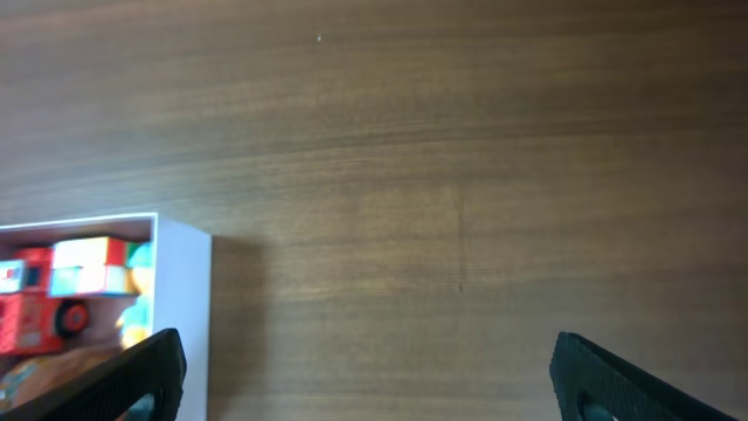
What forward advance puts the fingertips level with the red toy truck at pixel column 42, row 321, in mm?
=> Looks like 181 millimeters.
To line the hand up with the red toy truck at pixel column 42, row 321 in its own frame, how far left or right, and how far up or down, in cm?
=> Shift 28.4 centimeters left and 15.1 centimeters down.
